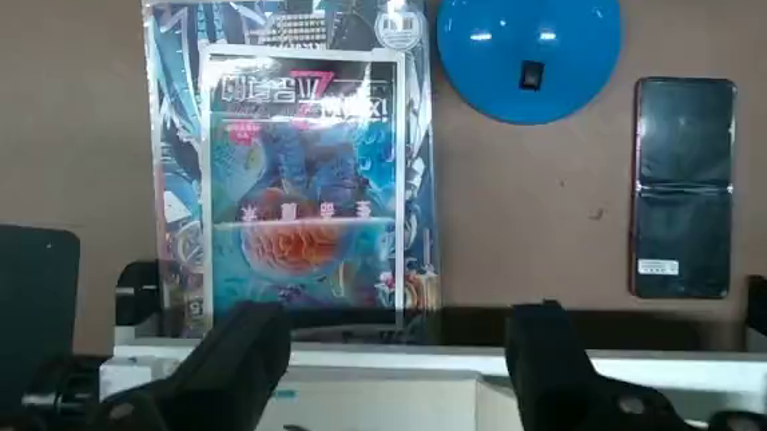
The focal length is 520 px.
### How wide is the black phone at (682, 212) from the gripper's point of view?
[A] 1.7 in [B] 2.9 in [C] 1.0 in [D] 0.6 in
[B]

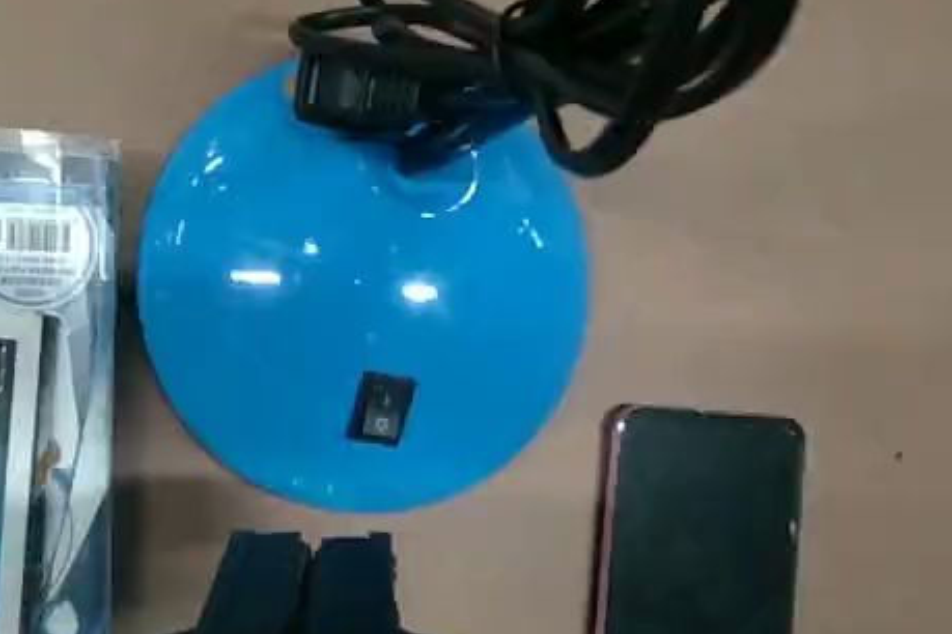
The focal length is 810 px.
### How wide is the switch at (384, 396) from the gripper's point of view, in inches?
0.5 in.

